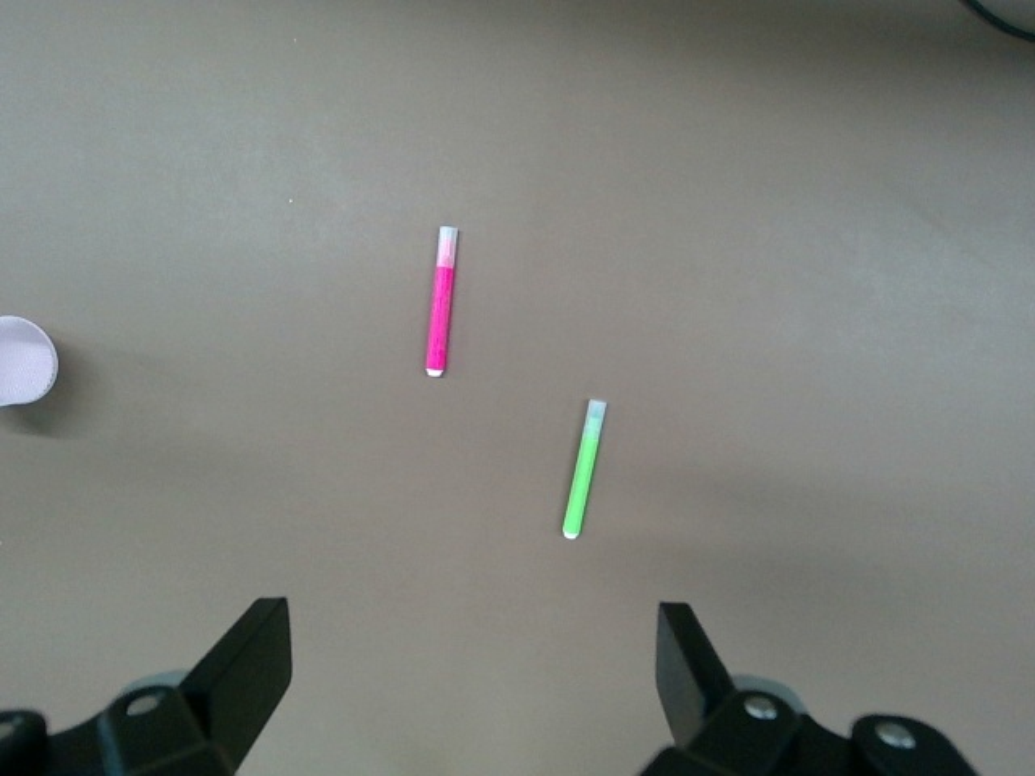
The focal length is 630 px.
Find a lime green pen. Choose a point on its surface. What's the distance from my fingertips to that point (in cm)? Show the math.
Where the fingertips would meet: pixel (480, 618), depth: about 16.4 cm
Lime green pen: pixel (594, 413), depth: about 57.5 cm
Forward = object depth - fingertip depth = 57.5 - 16.4 = 41.1 cm
Right of the fingertips: about 7.7 cm
Down from the fingertips: about -3.9 cm
Straight-line distance = sqrt(forward^2 + right^2 + down^2) = sqrt(41.1^2 + 7.7^2 + (-3.9)^2) = 42.0 cm
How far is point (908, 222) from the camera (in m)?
0.551
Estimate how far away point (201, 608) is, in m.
0.612
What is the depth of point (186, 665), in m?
0.620
